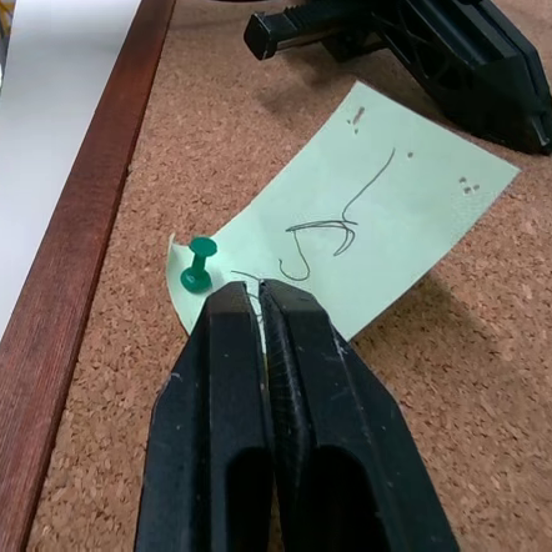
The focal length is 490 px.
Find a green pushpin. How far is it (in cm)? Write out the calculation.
Pixel: (199, 264)
Edges: (193, 292), (203, 237)
Size in the image = sqrt((203 - 193)**2 + (292 - 237)**2) = 56 px
True size ~ 1.4 cm
Depth = focal length * true size / size in the image = 490 * 1.4 / 56 = 12.2 cm
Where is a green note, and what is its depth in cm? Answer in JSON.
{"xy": [349, 220], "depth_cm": 12.3}
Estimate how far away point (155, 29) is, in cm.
23.3
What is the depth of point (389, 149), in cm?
12.2
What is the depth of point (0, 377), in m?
0.104
